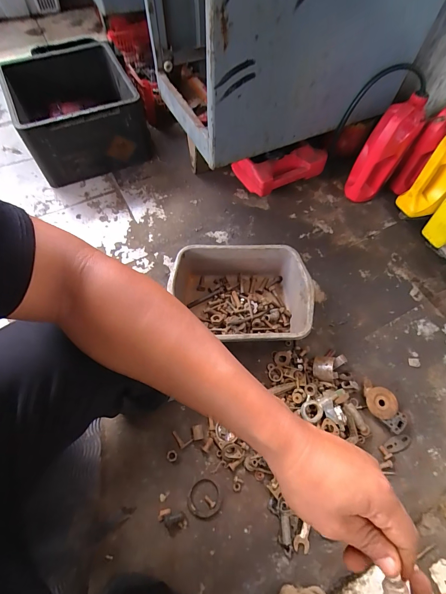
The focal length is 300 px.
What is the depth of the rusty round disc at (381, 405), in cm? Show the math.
Opposite edges: (366, 403), (398, 403)
True span ≈ 7.7 cm
Apparent span = 398 - 366 = 32 px
Depth = focal length * true span / apparent span = 300 * 7.7 / 32 = 72.2 cm
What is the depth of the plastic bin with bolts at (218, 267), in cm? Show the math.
Opposite edges: (167, 289), (314, 289)
True span ≈ 39.2 cm
Apparent span = 314 - 167 = 147 px
Depth = focal length * true span / apparent span = 300 * 39.2 / 147 = 80.0 cm
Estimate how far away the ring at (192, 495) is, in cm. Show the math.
Opposite edges: (204, 478), (204, 521)
True span ≈ 9.0 cm
Apparent span = 521 - 478 = 43 px
Depth = focal length * true span / apparent span = 300 * 9.0 / 43 = 62.8 cm
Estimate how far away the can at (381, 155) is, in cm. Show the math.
Opposite edges: (421, 96), (350, 201)
True span ≈ 38.4 cm
Apparent span = sqrt((421 - 350)^2 + (201 - 96)^2) = 127 px
Depth = focal length * true span / apparent span = 300 * 38.4 / 127 = 90.7 cm
